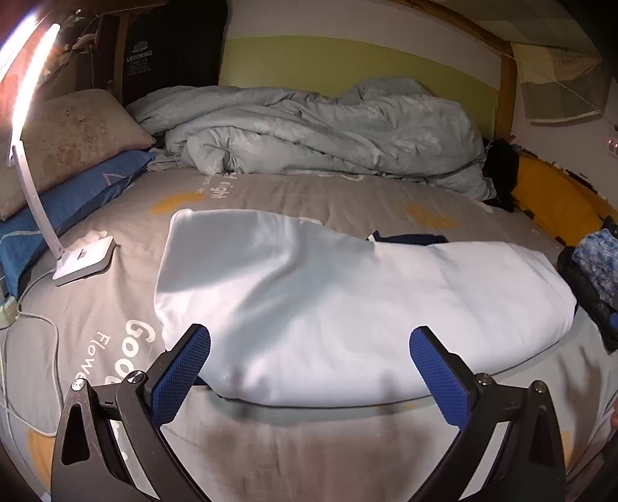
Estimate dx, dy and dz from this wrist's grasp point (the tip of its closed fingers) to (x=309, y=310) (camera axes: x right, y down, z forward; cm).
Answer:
(0.2, 1.3, 8.5)

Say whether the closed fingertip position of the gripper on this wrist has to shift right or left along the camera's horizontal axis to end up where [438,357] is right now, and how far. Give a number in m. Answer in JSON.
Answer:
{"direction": "right", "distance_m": 0.053}

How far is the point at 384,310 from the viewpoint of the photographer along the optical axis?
8.89 inches

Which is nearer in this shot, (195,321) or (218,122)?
(195,321)

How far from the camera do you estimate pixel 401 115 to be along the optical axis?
634 mm

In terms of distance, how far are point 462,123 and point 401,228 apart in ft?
1.706

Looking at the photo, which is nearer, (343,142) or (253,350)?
(253,350)

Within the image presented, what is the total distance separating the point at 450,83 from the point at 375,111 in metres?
0.629

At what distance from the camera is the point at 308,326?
203 mm

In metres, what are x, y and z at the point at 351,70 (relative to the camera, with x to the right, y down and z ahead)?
(0.189, -0.806, 0.775)

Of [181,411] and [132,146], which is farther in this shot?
[132,146]

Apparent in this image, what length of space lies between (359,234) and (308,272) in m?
0.198

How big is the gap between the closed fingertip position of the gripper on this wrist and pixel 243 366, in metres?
0.072

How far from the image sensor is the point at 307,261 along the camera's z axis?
24.9 centimetres

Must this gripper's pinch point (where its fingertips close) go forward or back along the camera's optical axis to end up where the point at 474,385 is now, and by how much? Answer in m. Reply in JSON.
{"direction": "back", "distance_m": 0.072}

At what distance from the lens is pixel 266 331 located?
18.4 cm

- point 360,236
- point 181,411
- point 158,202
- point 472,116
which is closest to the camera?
point 181,411

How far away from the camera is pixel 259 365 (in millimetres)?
166

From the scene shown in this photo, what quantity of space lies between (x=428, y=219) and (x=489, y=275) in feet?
0.846

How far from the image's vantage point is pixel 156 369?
0.069m

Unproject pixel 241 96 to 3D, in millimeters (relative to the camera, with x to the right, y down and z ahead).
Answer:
(-217, -531, 628)

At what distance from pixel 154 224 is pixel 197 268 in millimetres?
290

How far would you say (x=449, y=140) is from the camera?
0.590m

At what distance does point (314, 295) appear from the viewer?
23.1cm

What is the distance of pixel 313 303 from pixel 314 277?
0.031 m

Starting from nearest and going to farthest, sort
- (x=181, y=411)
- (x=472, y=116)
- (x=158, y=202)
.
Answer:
(x=181, y=411), (x=158, y=202), (x=472, y=116)

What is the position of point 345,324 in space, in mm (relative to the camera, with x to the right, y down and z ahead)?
(34, 60, 209)
